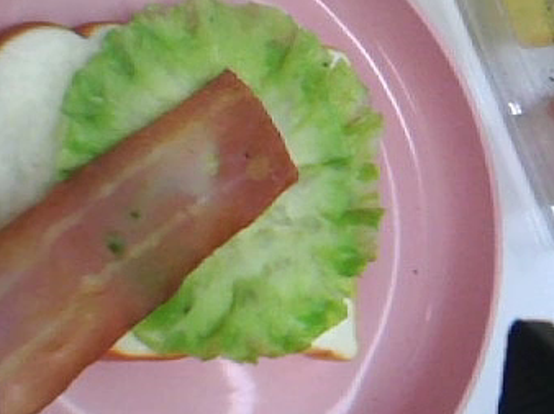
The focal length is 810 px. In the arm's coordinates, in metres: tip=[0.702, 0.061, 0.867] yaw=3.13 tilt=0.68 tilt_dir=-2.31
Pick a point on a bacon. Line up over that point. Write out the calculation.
Bacon: pixel (54, 287)
Spot straight below the gripper: (48, 336)
Offset right in the picture: about 0.000 m
Offset up in the picture: about 0.013 m
Picture right, in the arm's axes = (cos(yaw), sin(yaw)) = (cos(3.13), sin(3.13)) = (-1.000, 0.012)
Picture up, in the arm's axes = (-sin(yaw), cos(yaw)) = (-0.012, -1.000)
Move = offset right * picture right + offset up * picture up = 0.000 * (-1.000, 0.012) + 0.013 * (-0.012, -1.000) = (0.000, -0.013) m
Goal = tip + move = (0.702, 0.061) + (0.000, -0.013) = (0.702, 0.048) m
Length of the move = sqrt(0.000^2 + (-0.013)^2) = 0.013 m
Already lined up (within 0.02 m)? 0.013 < 0.02, so yes
